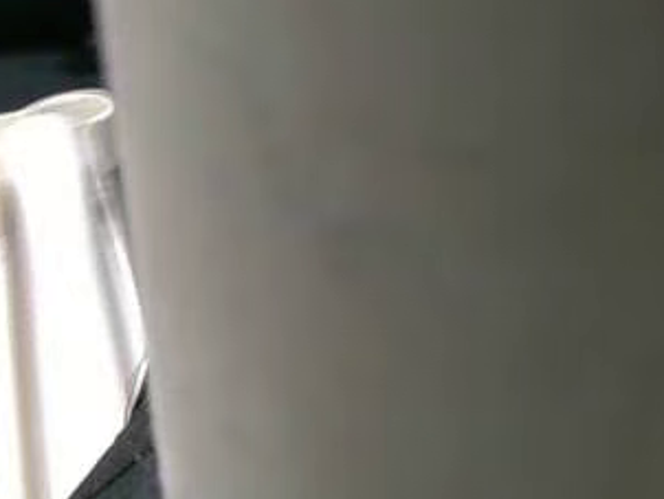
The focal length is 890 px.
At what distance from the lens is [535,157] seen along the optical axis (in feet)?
0.155

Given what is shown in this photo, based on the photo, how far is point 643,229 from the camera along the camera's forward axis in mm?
47

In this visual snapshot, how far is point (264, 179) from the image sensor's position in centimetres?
5.3

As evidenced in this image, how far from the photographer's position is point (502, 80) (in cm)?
4.6

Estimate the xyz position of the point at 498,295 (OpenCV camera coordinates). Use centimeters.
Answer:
(0.9, 0.3, 4.9)

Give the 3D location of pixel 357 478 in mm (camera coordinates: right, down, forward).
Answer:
(1, 13, 52)

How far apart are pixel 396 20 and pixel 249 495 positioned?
32 millimetres

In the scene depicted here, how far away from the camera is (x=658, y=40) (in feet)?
0.147

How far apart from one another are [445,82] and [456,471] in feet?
0.070

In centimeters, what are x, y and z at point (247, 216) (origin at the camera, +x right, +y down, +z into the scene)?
(-0.5, -0.2, 5.4)

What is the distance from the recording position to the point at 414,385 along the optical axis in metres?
0.048

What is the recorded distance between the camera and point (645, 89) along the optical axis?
45 mm

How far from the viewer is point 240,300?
0.055m

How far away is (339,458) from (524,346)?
12 mm

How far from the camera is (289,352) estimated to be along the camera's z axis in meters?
0.053
